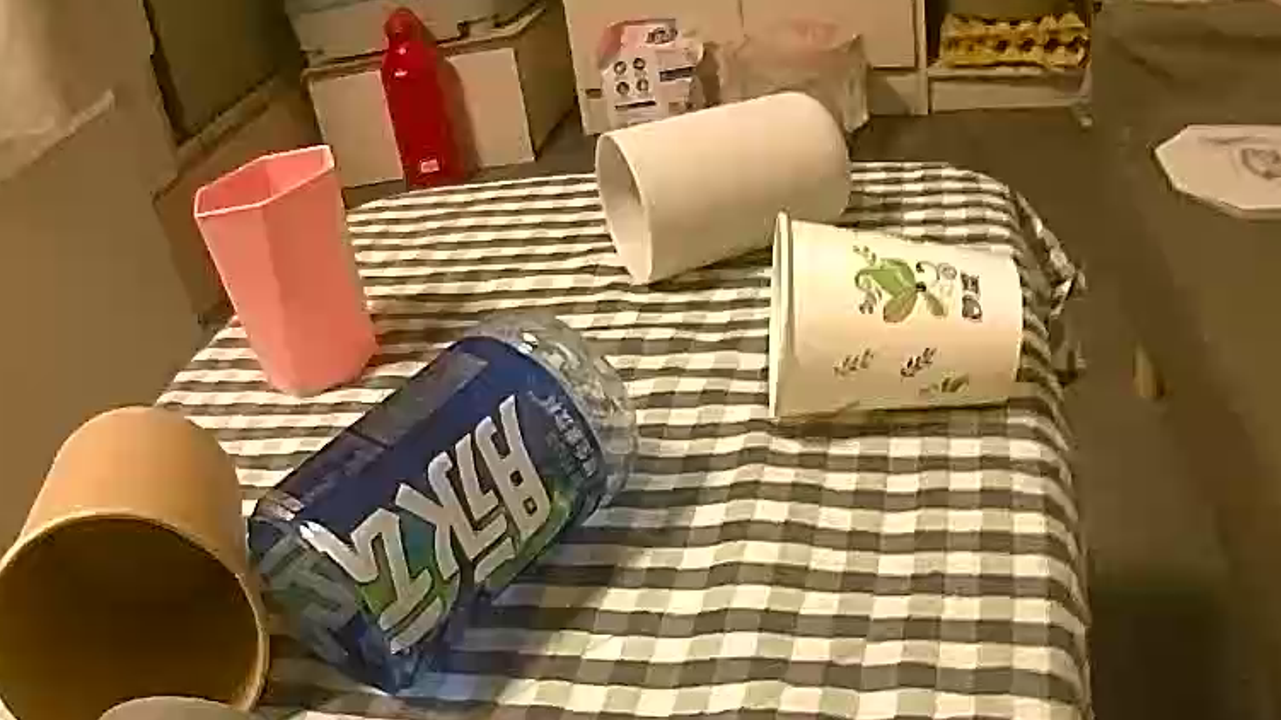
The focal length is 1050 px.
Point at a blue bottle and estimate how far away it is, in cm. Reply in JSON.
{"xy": [502, 441], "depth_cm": 28.6}
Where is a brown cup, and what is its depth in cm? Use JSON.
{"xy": [123, 594], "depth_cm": 30.7}
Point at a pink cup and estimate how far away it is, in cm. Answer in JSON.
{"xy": [275, 217], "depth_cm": 36.7}
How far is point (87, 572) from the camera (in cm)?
29.6
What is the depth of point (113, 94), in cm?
128.9
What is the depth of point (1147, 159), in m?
1.040
